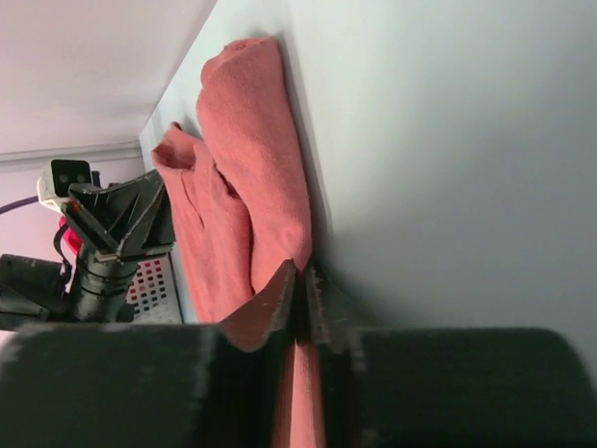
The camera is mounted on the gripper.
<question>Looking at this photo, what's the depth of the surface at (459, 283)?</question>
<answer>around 9.4 cm</answer>
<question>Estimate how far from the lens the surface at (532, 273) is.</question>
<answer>around 7.7 cm</answer>
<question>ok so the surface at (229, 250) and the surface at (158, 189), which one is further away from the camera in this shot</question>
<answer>the surface at (158, 189)</answer>
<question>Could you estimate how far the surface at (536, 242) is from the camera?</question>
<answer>around 7.5 cm</answer>
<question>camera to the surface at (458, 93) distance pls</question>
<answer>around 8.4 cm</answer>
